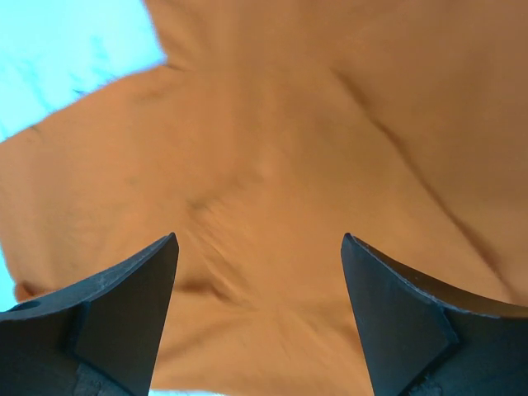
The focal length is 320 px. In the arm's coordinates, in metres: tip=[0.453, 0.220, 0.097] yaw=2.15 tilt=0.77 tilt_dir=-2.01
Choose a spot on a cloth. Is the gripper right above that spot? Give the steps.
Cloth: pixel (298, 124)
Where the gripper would land: (312, 205)
Error right in the picture: about -0.010 m
Error up in the picture: about 0.053 m
Picture right, in the arm's axes = (cos(yaw), sin(yaw)) = (cos(2.15), sin(2.15)) = (-0.547, 0.837)
Picture up, in the arm's axes = (-sin(yaw), cos(yaw)) = (-0.837, -0.547)
Move = error right * picture right + error up * picture up = -0.010 * (-0.547, 0.837) + 0.053 * (-0.837, -0.547) = (-0.039, -0.037) m
Target = tip + move = (0.453, 0.220) + (-0.039, -0.037) = (0.414, 0.183) m
Distance to move = sqrt((-0.039)^2 + (-0.037)^2) = 0.054 m
Lined up (within 0.02 m)? 0.054 >= 0.02, so no
